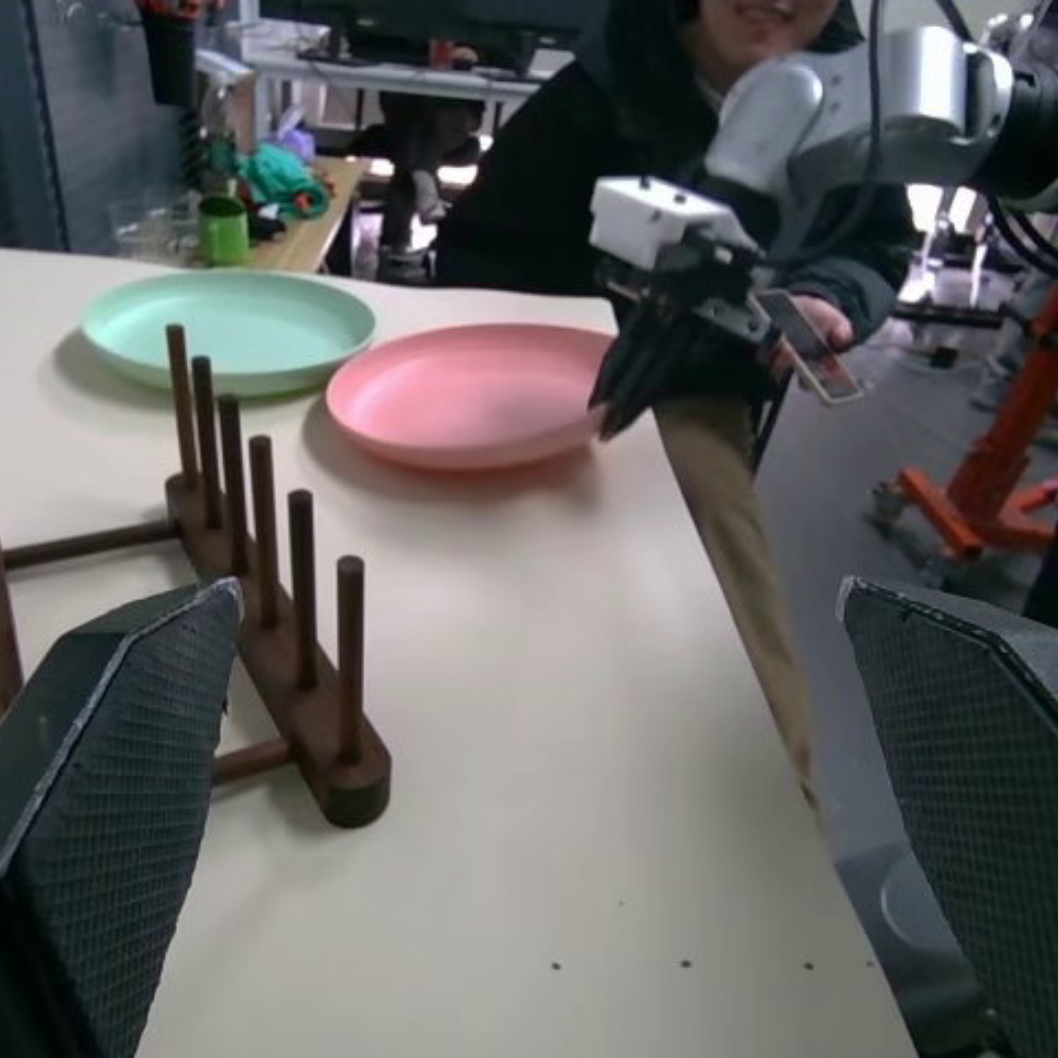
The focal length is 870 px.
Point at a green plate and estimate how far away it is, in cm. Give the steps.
Location: (276, 331)
Opposite edges: (84, 333), (373, 333)
Apparent size = 373 - 84 = 289 px
Physical size: about 19.1 cm
Depth = focal length * physical size / apparent size = 870 * 19.1 / 289 = 57.5 cm
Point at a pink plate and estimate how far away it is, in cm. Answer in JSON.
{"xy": [492, 395], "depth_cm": 56.7}
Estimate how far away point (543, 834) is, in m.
0.278
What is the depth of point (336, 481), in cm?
45.7
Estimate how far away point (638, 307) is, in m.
0.451
